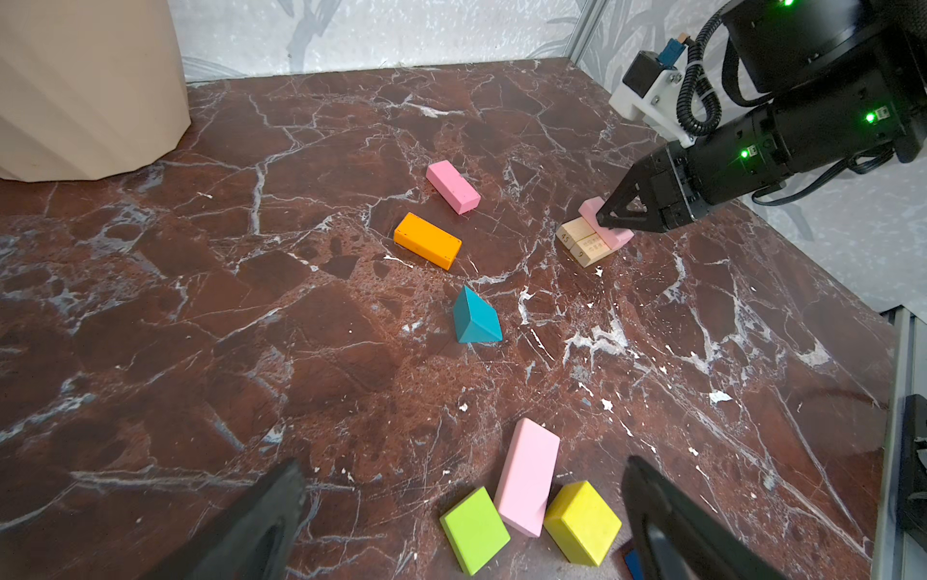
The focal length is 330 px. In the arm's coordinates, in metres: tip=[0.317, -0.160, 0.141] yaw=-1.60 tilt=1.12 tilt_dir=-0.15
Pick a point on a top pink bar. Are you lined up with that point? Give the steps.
Top pink bar: pixel (616, 238)
Going straight down, the gripper lands at: (405, 515)
Error right in the picture ~ 0.209 m
Error up in the picture ~ 0.241 m
Picture right, in the arm's axes = (cos(yaw), sin(yaw)) = (cos(-1.60), sin(-1.60)) = (-0.029, -1.000)
Picture up, in the arm's axes = (-sin(yaw), cos(yaw)) = (1.000, -0.029)
Move = error right * picture right + error up * picture up = 0.209 * (-0.029, -1.000) + 0.241 * (1.000, -0.029) = (0.235, -0.216) m
New position = tip + move = (0.317, -0.160) + (0.235, -0.216) = (0.552, -0.376) m
Distance to move = sqrt(0.235**2 + (-0.216)**2) = 0.319 m
Lined up (within 0.02 m)? 0.319 >= 0.02, so no
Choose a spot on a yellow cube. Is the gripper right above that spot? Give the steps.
Yellow cube: pixel (581, 520)
Going straight down, the gripper lands at: (405, 515)
Error right in the picture ~ 0.103 m
Error up in the picture ~ -0.004 m
Picture right, in the arm's axes = (cos(yaw), sin(yaw)) = (cos(-1.60), sin(-1.60)) = (-0.029, -1.000)
Picture up, in the arm's axes = (-sin(yaw), cos(yaw)) = (1.000, -0.029)
Move = error right * picture right + error up * picture up = 0.103 * (-0.029, -1.000) + (-0.004) * (1.000, -0.029) = (-0.007, -0.103) m
New position = tip + move = (0.317, -0.160) + (-0.007, -0.103) = (0.310, -0.263) m
Distance to move = sqrt((-0.007)**2 + (-0.103)**2) = 0.103 m
Lined up (within 0.02 m)? 0.103 >= 0.02, so no
